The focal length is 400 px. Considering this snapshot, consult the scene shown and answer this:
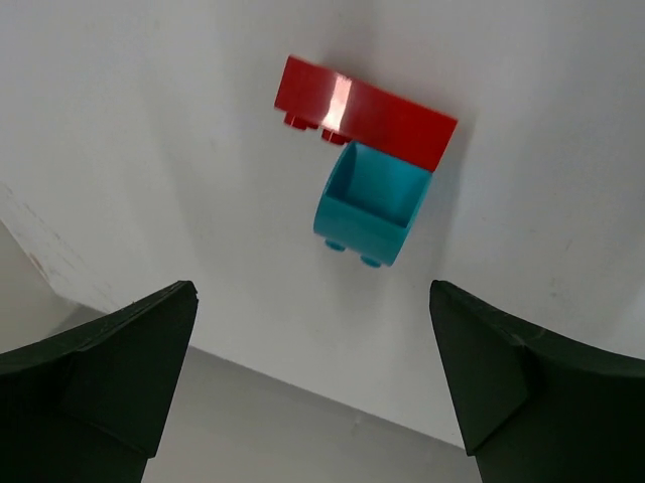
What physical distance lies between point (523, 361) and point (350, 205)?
71 mm

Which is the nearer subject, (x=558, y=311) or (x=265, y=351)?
(x=558, y=311)

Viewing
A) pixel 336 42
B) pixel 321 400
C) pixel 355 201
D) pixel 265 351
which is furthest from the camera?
pixel 321 400

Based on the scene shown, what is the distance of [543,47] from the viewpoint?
0.431ft

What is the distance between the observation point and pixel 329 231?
0.457ft

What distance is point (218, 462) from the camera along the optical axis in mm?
415

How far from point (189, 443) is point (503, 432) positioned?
42.8cm

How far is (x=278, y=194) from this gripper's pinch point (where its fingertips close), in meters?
0.088

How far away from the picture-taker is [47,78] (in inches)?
9.25

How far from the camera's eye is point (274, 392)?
1.545 feet

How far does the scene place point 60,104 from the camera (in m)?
0.245

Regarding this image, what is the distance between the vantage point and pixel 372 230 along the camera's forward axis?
0.132 metres

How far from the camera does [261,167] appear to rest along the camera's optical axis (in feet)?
0.703

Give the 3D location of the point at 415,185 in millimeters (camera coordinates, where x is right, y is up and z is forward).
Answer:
(31, 21, 135)

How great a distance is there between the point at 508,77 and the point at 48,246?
1.414 ft

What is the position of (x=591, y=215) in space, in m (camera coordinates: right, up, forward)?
(0.110, 0.013, 0.162)

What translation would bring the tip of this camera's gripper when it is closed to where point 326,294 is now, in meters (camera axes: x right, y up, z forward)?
(0.006, -0.015, 0.115)

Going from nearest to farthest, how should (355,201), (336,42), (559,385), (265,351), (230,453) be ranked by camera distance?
(559,385)
(355,201)
(336,42)
(265,351)
(230,453)

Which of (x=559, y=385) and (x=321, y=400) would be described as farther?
(x=321, y=400)

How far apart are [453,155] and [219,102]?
0.382 feet

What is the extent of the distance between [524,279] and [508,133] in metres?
0.078

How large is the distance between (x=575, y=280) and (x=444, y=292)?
9.1cm

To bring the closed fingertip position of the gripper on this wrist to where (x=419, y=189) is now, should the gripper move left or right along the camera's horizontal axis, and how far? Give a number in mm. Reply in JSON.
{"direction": "right", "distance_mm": 38}

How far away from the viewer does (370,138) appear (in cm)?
13.8

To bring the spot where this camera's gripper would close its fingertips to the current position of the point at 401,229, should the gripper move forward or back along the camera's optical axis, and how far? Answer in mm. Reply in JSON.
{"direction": "back", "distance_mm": 22}

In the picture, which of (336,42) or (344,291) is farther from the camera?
(344,291)

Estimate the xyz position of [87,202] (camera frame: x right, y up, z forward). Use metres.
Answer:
(-0.188, 0.035, 0.308)
